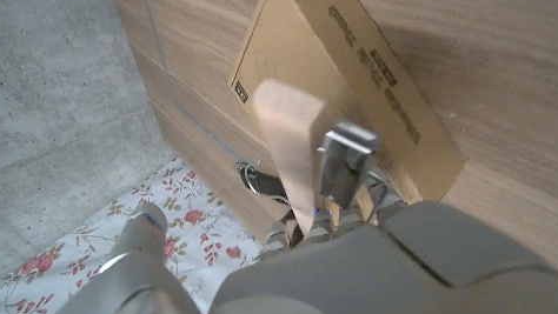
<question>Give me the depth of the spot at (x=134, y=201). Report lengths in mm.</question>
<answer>approx. 839 millimetres</answer>
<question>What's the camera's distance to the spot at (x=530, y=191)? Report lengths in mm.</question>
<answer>approx. 206 millimetres</answer>
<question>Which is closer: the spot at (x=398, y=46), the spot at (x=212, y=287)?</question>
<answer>the spot at (x=398, y=46)</answer>
